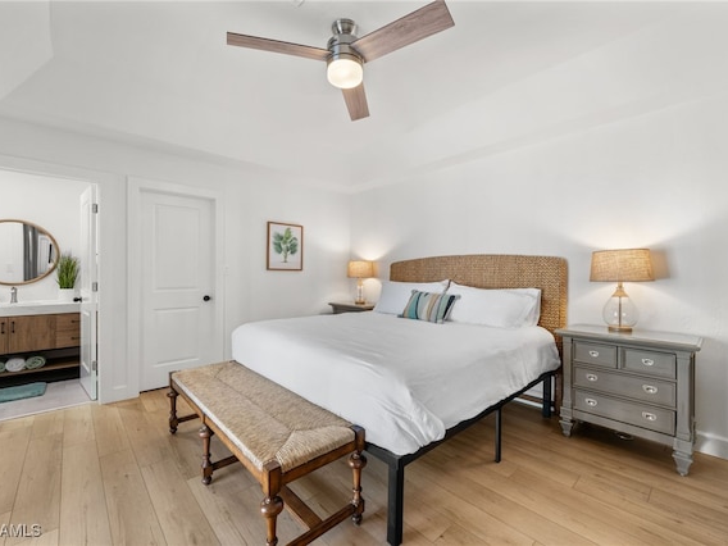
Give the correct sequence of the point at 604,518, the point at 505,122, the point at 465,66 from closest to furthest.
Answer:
the point at 604,518 → the point at 465,66 → the point at 505,122

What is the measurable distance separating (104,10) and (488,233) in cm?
343

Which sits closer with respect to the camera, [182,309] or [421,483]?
[421,483]

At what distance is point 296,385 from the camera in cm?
210

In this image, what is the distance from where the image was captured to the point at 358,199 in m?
5.10

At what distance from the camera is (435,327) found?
2.89 m

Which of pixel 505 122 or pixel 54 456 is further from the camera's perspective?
pixel 505 122

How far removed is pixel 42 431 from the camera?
2584 mm

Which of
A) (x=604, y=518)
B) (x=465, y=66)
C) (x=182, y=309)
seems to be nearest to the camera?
(x=604, y=518)

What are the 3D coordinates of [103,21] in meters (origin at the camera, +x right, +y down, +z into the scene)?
(-1.62, -1.56, 2.14)

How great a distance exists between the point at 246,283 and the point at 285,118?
1.92m

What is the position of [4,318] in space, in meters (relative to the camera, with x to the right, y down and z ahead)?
(-3.68, 0.47, 3.52)

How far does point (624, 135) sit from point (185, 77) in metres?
3.52

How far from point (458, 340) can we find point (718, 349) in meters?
1.76

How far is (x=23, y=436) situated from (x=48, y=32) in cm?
280

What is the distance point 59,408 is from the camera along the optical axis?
9.90 feet

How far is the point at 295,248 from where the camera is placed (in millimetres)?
4579

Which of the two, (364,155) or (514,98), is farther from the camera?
(364,155)

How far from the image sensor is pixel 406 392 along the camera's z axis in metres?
1.60

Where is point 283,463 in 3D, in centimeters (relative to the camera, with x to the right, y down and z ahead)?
(-32, 77, 140)

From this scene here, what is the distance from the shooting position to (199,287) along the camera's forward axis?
382 centimetres

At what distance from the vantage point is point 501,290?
3218mm

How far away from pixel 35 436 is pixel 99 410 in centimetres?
49
